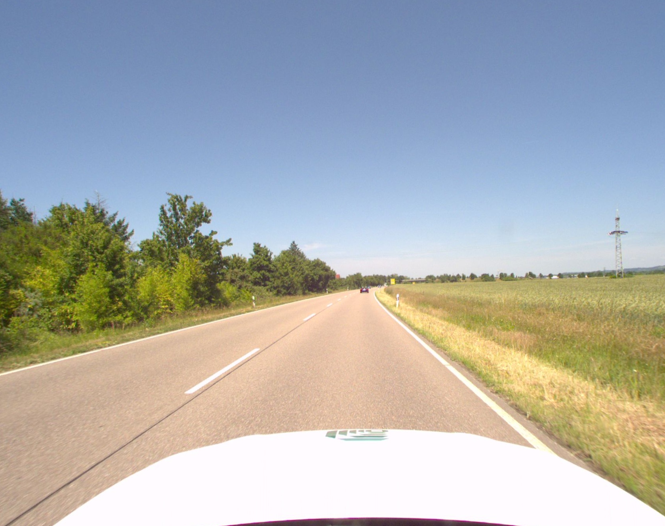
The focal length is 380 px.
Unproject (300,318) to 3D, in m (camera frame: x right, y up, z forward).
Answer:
(-1.47, -2.60, 18.05)

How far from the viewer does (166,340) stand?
448 inches

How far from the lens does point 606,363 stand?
634cm

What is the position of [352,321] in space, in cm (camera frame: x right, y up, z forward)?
(90, -248, 1634)

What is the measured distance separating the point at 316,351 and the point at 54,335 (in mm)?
10411

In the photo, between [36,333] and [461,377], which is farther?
[36,333]

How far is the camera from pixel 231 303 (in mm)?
33208

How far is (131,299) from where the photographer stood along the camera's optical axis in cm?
1863

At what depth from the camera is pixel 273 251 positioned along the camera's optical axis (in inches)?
1888

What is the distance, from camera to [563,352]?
746 centimetres

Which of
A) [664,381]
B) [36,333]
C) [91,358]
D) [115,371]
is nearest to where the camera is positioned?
[664,381]

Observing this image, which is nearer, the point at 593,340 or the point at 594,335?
the point at 593,340

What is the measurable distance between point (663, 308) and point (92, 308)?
64.2ft

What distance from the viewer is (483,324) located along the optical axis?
43.0ft

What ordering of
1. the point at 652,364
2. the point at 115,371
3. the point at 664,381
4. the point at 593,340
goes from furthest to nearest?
the point at 593,340 → the point at 115,371 → the point at 652,364 → the point at 664,381

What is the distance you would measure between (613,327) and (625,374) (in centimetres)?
527

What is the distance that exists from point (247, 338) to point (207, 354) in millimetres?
2662

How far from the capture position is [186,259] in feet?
83.3

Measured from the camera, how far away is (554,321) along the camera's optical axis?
36.2 feet

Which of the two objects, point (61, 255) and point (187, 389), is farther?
point (61, 255)

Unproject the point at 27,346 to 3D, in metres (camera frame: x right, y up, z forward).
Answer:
(-9.37, -2.55, 12.22)

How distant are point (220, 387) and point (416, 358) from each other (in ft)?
12.9

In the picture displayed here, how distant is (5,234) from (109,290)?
23.2 ft
